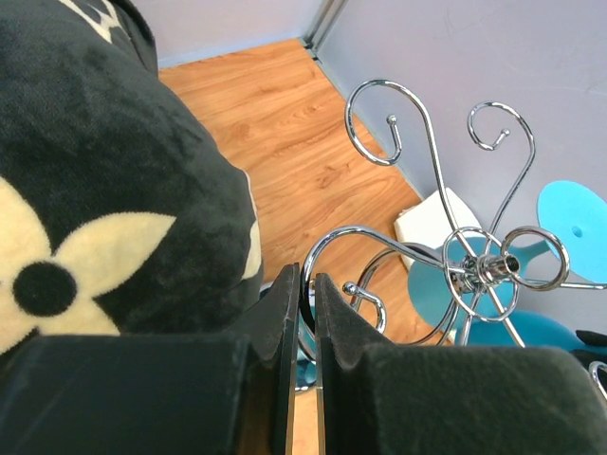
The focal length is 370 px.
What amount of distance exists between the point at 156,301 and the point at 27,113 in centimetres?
14.5

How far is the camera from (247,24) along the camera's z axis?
62.3 cm

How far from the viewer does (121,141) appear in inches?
9.52

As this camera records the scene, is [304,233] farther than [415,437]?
Yes

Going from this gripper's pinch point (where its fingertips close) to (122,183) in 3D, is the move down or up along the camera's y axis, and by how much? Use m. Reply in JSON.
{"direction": "up", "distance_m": 0.049}

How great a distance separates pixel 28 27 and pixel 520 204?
2.288 feet

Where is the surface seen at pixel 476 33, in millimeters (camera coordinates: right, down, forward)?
(263, -310, 575)

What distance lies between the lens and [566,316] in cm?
69.0

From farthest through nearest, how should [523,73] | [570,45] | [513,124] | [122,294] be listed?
[513,124]
[523,73]
[570,45]
[122,294]

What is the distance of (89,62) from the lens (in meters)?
0.246

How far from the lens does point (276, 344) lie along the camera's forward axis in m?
0.073

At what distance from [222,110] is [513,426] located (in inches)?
24.08

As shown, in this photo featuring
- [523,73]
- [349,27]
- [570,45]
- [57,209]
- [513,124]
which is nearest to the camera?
[57,209]

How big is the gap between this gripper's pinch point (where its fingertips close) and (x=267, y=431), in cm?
9.6

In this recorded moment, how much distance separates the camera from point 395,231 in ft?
2.114

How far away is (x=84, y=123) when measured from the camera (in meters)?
0.229

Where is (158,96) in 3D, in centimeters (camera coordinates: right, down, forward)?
(-11.5, -10.3, 28.1)

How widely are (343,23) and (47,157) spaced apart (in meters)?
0.665

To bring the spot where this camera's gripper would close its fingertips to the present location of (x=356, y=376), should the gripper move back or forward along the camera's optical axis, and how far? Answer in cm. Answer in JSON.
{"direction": "back", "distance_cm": 11.5}

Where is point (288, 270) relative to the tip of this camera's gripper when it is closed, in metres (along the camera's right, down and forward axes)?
(-0.007, -0.004, -0.012)

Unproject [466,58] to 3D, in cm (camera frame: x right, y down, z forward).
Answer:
(25.8, -28.4, 60.3)

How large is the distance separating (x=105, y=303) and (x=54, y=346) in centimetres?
24.2

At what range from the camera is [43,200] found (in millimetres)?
210

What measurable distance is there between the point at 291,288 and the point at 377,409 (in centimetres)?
8.7

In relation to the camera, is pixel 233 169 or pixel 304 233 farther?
pixel 304 233

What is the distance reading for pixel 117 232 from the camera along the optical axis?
239mm
